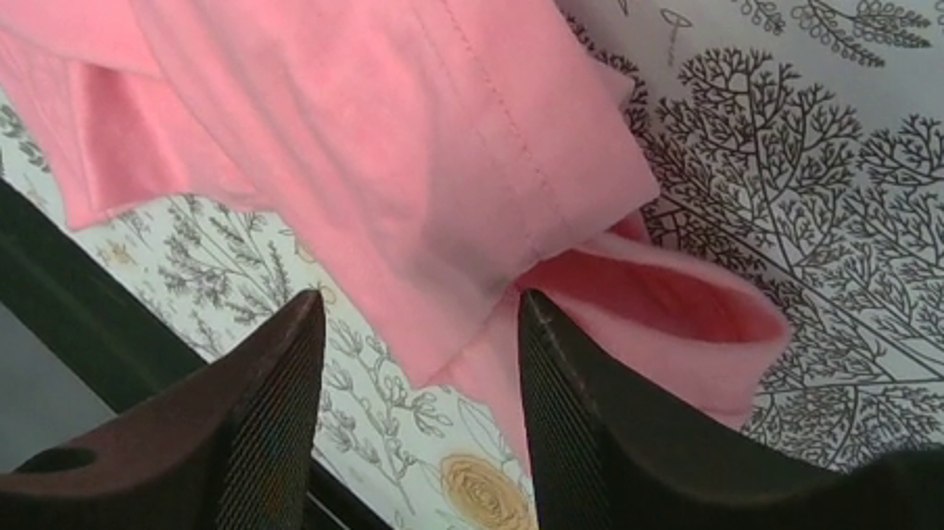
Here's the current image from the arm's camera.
Distance of the pink hem at (322,3) from the lens in cm? Digits only.
=> 17.4
Which side would I find the pink hem at (322,3) on relative to my fingers, left or right?
=> left
